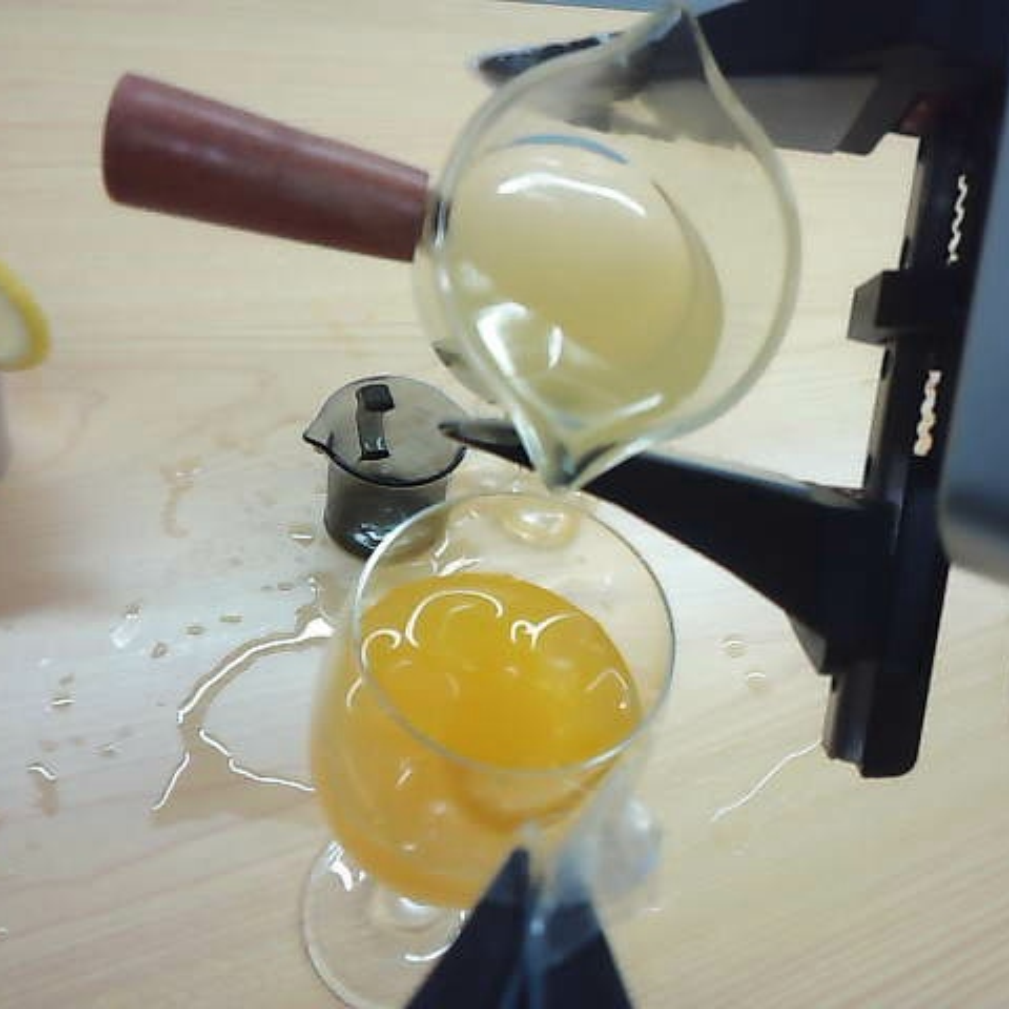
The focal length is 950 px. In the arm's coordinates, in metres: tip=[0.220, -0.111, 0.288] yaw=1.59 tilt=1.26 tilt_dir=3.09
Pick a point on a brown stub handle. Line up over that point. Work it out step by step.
Brown stub handle: pixel (186, 156)
Where the gripper would land: below the image
Error right in the image ≈ -0.061 m
Error up in the image ≈ 0.093 m
Image right, in the arm's axes = (cos(yaw), sin(yaw)) = (cos(1.59), sin(1.59)) = (-0.019, 1.000)
Image up, in the arm's axes = (-sin(yaw), cos(yaw)) = (-1.000, -0.019)
Move = error right × image right + error up × image up = -0.061 × (-0.019, 1.000) + 0.093 × (-1.000, -0.019) = (-0.092, -0.063) m
Goal = tip + move = (0.220, -0.111) + (-0.092, -0.063) = (0.128, -0.174) m
Distance to move = √((-0.092)² + (-0.063)²) = 0.112 m
Lined up before moving (within 0.02 m)? 0.112 ≥ 0.02, so no
